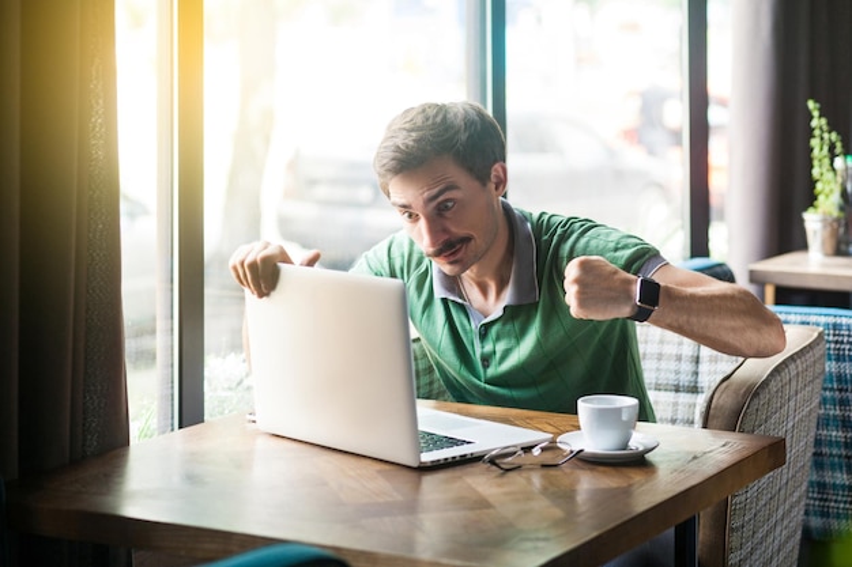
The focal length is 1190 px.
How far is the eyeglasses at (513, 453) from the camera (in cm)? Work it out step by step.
Edges: (481, 460), (584, 450)
Real span ≈ 15.5 cm
Span in pixels = √((584 - 481)² + (460 - 450)²) = 103 px
Distance from the camera = focal length · real span / span in pixels = 1190 · 15.5 / 103 = 179.1 cm
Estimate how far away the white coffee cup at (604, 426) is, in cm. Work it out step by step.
Edges: (578, 420), (637, 420)
Real span ≈ 8.8 cm
Span in pixels = 637 - 578 = 59 px
Distance from the camera = focal length · real span / span in pixels = 1190 · 8.8 / 59 = 177.5 cm
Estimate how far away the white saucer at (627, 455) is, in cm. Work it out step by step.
Edges: (557, 442), (659, 444)
Real span ≈ 15.1 cm
Span in pixels = √((659 - 557)² + (444 - 442)²) = 102 px
Distance from the camera = focal length · real span / span in pixels = 1190 · 15.1 / 102 = 176.2 cm
